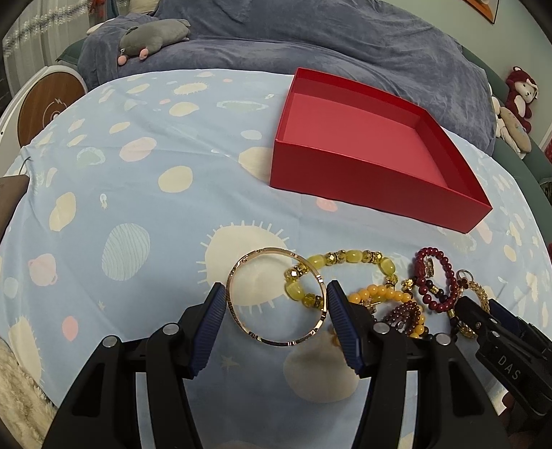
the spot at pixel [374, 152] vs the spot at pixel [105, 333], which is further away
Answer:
spot at pixel [374, 152]
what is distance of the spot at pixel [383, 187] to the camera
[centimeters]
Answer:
16.6
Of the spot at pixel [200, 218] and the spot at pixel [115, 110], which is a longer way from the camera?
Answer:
spot at pixel [115, 110]
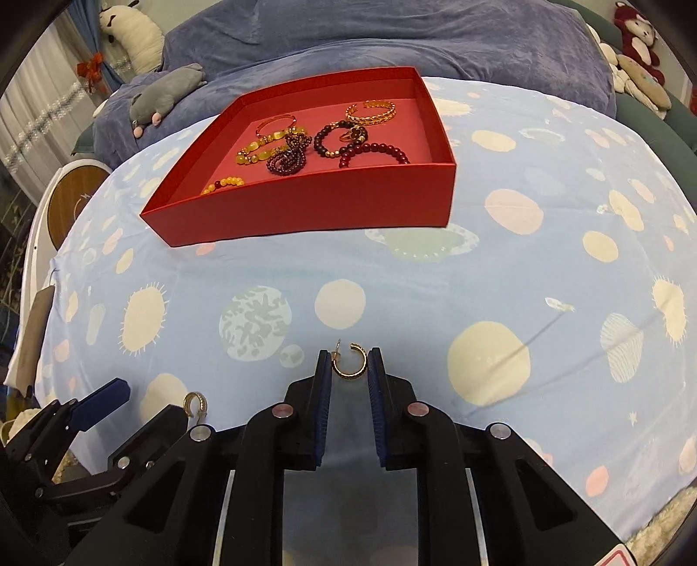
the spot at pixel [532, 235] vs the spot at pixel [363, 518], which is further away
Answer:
spot at pixel [532, 235]
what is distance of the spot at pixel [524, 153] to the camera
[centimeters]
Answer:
19.6
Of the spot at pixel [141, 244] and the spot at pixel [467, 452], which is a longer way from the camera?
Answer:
spot at pixel [141, 244]
